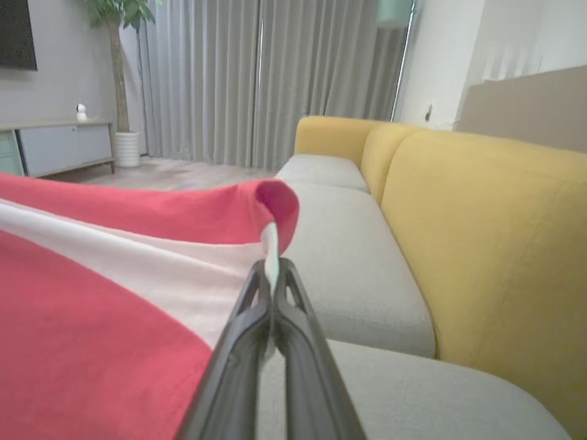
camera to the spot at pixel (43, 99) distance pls The camera is 93.9 inches from the spot at pixel (43, 99).
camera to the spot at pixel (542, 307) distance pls The camera is 19.0 inches from the spot at pixel (542, 307).
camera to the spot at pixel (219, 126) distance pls The camera is 147.1 inches from the spot at pixel (219, 126).
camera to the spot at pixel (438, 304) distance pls The camera is 26.2 inches from the spot at pixel (438, 304).
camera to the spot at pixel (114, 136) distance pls The camera is 110.3 inches from the spot at pixel (114, 136).
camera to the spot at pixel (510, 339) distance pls The camera is 20.3 inches from the spot at pixel (510, 339).
